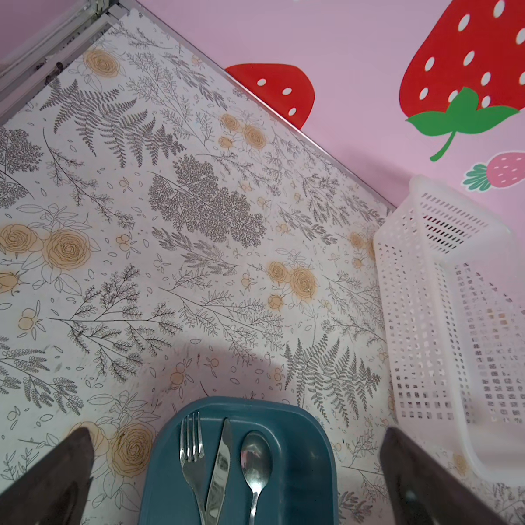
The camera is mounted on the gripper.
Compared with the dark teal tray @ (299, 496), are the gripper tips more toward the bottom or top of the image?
top
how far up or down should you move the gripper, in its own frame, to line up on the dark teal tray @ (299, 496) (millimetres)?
down 219 millimetres
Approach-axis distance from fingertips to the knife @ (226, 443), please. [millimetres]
about 126 millimetres
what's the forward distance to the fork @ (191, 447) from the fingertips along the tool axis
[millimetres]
about 115 millimetres
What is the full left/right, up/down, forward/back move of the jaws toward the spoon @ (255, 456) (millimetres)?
right 19 millimetres, down 197 millimetres, forward 127 millimetres
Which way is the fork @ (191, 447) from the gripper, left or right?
left
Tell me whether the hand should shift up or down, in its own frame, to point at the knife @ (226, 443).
down
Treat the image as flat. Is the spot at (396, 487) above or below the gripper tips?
below
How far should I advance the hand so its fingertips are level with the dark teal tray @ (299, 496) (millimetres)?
about 103 millimetres
